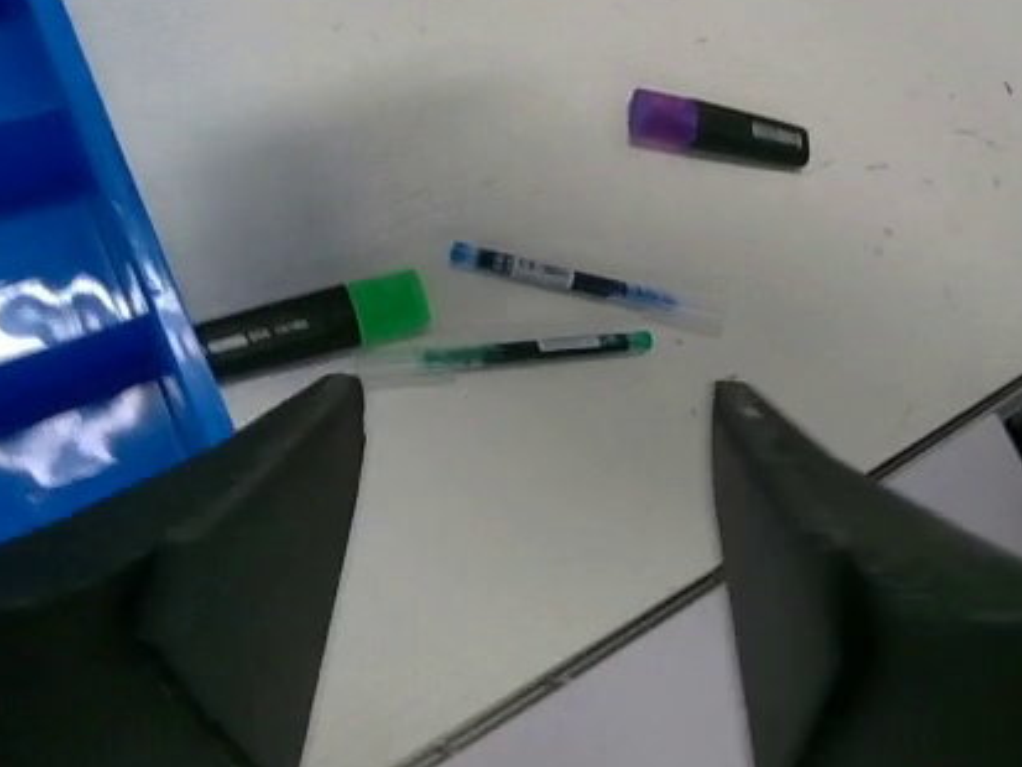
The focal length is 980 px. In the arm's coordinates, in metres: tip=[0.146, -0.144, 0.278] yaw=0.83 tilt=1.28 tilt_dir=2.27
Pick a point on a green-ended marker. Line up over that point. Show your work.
Green-ended marker: pixel (379, 310)
Spot straight below the gripper: (288, 556)
Error right in the image ≈ 0.026 m
Error up in the image ≈ 0.101 m
Image right, in the arm's axes = (cos(yaw), sin(yaw)) = (cos(0.83), sin(0.83)) = (0.675, 0.738)
Image up, in the arm's axes = (-sin(yaw), cos(yaw)) = (-0.738, 0.675)
Move = error right × image right + error up × image up = 0.026 × (0.675, 0.738) + 0.101 × (-0.738, 0.675) = (-0.057, 0.087) m
Target = tip + move = (0.146, -0.144) + (-0.057, 0.087) = (0.089, -0.057) m
Length of the move = √((-0.057)² + 0.087²) = 0.104 m
Lined up to begin with (within 0.02 m)? 0.104 ≥ 0.02, so no
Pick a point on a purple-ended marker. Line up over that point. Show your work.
Purple-ended marker: pixel (666, 119)
Spot straight below the gripper: (288, 556)
Error right in the image ≈ 0.163 m
Error up in the image ≈ 0.221 m
Image right, in the arm's axes = (cos(yaw), sin(yaw)) = (cos(0.83), sin(0.83)) = (0.675, 0.738)
Image up, in the arm's axes = (-sin(yaw), cos(yaw)) = (-0.738, 0.675)
Move = error right × image right + error up × image up = 0.163 × (0.675, 0.738) + 0.221 × (-0.738, 0.675) = (-0.053, 0.269) m
Target = tip + move = (0.146, -0.144) + (-0.053, 0.269) = (0.093, 0.125) m
Length of the move = √((-0.053)² + 0.269²) = 0.274 m
Lined up to begin with (within 0.02 m)? 0.274 ≥ 0.02, so no
